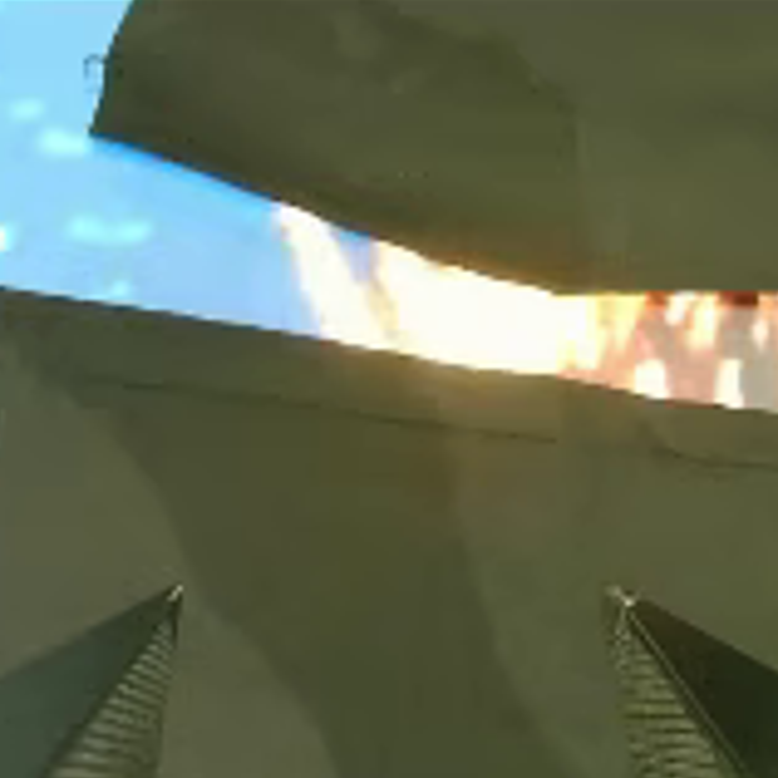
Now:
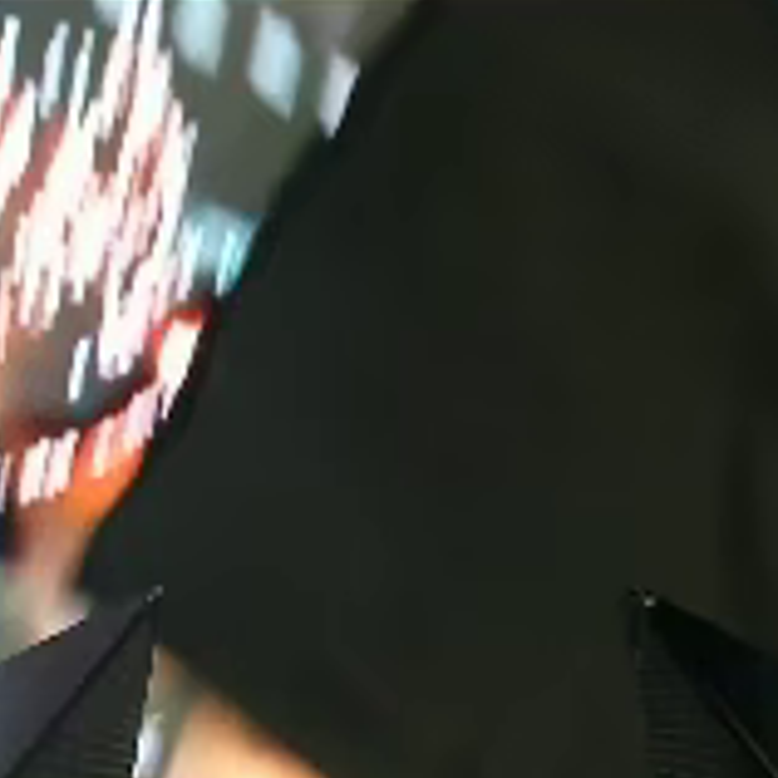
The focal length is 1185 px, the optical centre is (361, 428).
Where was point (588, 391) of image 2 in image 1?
out of view
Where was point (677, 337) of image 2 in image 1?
out of view
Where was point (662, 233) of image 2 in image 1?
out of view
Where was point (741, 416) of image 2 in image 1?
out of view
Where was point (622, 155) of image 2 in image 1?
out of view
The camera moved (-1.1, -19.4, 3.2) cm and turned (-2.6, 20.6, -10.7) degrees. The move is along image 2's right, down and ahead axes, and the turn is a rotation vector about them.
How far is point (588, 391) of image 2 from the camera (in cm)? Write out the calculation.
In image 1: out of view, so can't triangulate
Depth by eye ~ 31.6 cm
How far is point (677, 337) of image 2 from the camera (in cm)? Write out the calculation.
In image 1: out of view, so can't triangulate
Depth by eye ~ 32.9 cm
